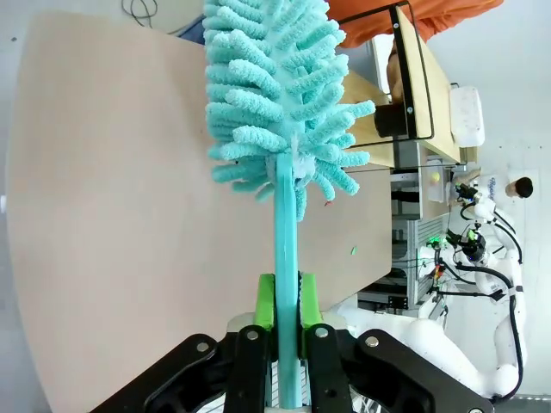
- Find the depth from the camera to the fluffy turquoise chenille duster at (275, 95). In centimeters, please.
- 13.0 cm
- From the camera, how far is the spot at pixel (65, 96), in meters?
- 0.342 m
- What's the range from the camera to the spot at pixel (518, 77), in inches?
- 99.2 in
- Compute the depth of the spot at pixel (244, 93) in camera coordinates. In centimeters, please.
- 11.7 cm
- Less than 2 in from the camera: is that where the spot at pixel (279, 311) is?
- no
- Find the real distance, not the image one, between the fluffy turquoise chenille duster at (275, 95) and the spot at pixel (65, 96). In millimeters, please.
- 377 mm
